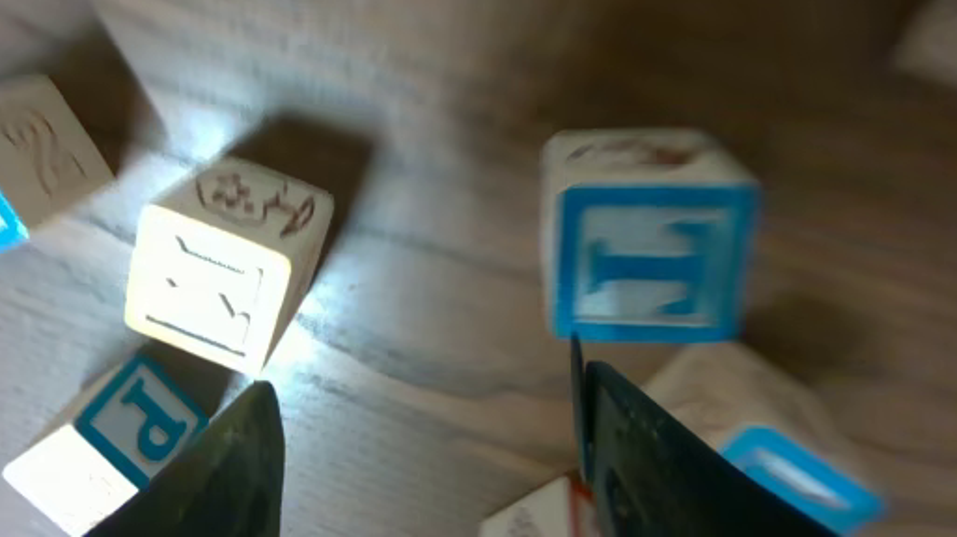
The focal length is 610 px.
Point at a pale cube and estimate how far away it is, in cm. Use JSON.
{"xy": [234, 269], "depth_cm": 11.5}
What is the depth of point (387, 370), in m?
0.156
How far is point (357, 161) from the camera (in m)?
0.135
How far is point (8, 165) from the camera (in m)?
0.120
